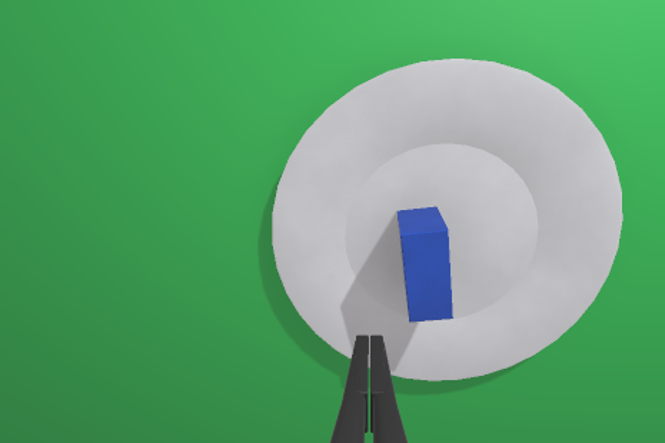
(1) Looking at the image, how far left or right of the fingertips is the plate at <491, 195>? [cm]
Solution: 9.0 centimeters right
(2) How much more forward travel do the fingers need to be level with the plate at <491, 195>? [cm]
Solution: 11.7 centimeters
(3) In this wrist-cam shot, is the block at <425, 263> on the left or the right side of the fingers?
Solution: Right
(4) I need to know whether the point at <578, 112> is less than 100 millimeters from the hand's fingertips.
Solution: No
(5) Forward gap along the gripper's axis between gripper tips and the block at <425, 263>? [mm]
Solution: 71 millimeters
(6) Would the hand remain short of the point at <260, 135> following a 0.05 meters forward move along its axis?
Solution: Yes
